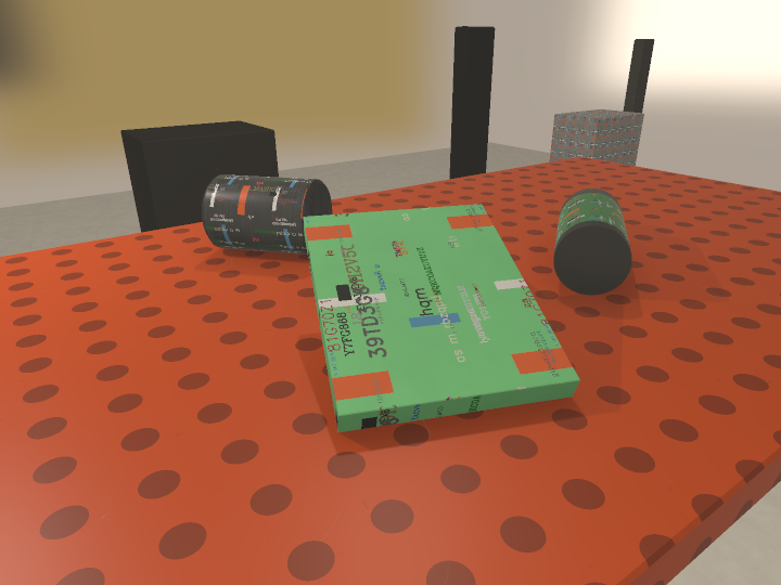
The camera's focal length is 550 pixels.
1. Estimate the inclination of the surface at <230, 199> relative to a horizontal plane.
54 deg
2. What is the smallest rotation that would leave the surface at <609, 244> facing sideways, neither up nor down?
0 deg
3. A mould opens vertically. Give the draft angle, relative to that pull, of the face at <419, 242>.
69 deg
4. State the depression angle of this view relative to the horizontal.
24 deg
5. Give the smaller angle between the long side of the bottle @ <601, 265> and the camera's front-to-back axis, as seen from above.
18 deg
